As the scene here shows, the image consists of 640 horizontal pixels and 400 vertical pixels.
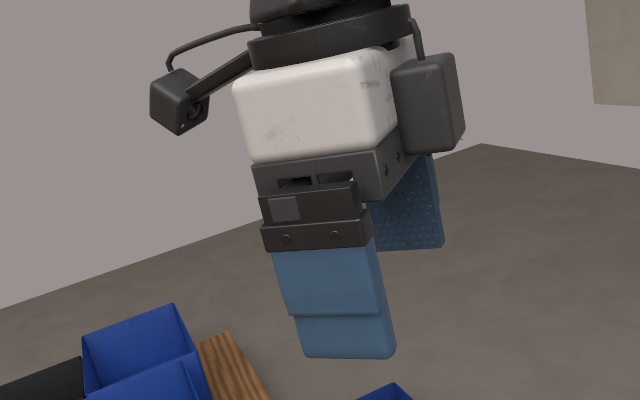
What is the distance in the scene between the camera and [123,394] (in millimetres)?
2374

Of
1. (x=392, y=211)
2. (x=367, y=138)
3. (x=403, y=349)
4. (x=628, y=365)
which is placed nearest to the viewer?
(x=367, y=138)

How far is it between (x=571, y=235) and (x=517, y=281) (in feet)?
2.125

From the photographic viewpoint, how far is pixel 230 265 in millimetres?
4560

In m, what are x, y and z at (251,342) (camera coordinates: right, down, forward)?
(-0.380, 0.790, 3.362)

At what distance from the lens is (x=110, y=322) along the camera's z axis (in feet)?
13.316

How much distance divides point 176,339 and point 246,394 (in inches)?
24.15

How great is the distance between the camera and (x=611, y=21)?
6.212 metres

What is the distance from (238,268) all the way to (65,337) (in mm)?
1241

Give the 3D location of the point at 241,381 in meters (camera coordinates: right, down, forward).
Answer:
(-0.360, 0.833, 2.784)

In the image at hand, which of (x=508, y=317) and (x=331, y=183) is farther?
(x=508, y=317)

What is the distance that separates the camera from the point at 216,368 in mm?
2945

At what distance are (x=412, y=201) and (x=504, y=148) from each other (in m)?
5.850

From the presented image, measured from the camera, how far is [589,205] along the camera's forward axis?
13.469ft

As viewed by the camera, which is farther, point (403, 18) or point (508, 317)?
point (508, 317)

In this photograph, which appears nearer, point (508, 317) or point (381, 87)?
point (381, 87)

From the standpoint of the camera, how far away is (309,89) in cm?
21.8

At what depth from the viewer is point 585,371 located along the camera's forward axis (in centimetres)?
249.4

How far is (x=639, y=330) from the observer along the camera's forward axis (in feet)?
8.769

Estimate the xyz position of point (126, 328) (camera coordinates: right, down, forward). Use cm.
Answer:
(-95.6, 63.5, 299.8)

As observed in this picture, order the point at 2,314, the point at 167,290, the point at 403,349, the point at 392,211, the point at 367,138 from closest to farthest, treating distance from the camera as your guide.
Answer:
the point at 367,138 → the point at 392,211 → the point at 403,349 → the point at 167,290 → the point at 2,314

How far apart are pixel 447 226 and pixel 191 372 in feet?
7.742

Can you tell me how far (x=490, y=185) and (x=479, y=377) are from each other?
2.595 metres
